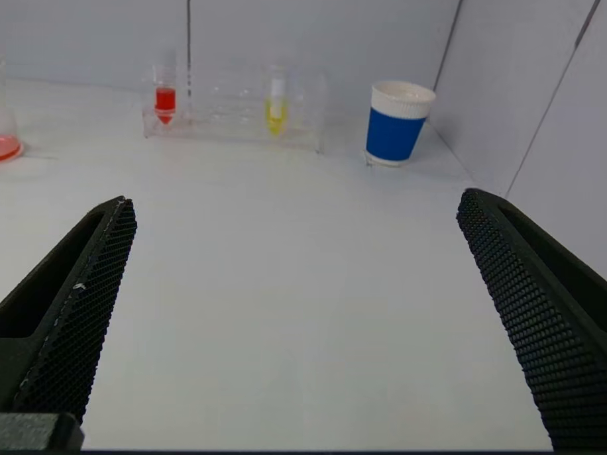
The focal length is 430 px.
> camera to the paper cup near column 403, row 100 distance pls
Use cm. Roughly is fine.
50 cm.
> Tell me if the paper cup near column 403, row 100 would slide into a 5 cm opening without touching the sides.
Nope.
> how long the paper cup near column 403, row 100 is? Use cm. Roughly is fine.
11 cm.
